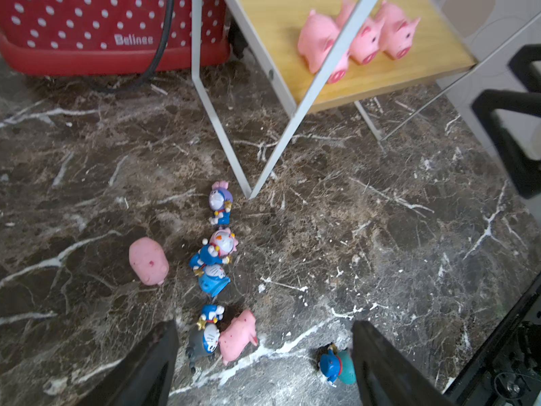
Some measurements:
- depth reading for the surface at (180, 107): 32.5 cm.
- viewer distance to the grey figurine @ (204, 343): 21.4 cm.
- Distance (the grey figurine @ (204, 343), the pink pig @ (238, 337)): 3.2 cm.
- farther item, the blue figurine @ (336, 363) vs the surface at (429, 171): The surface at (429, 171).
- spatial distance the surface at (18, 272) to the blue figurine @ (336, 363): 33.2 cm.
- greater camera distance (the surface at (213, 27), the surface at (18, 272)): The surface at (213, 27).
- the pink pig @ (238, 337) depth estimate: 22.3 cm.
